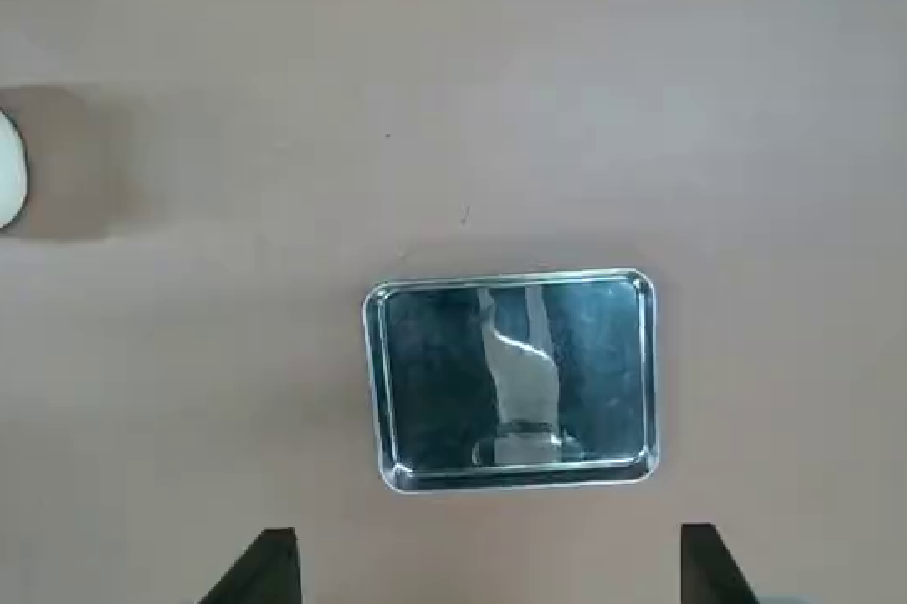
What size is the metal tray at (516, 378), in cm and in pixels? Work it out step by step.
Physical size ≈ 26.6 cm
Opposite edges: (372, 388), (654, 374)
Size in pixels = √((654 - 372)² + (388 - 374)²) = 282 px
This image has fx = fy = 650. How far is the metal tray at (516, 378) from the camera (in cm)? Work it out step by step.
Distance = focal length · physical size / size in pixels = 650 · 26.6 / 282 = 61.3 cm
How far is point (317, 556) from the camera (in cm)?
64.6
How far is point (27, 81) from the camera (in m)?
0.57
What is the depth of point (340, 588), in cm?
65.2
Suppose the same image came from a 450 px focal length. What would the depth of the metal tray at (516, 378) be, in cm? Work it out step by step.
Distance = focal length · physical size / size in pixels = 450 · 26.6 / 282 = 42.4 cm
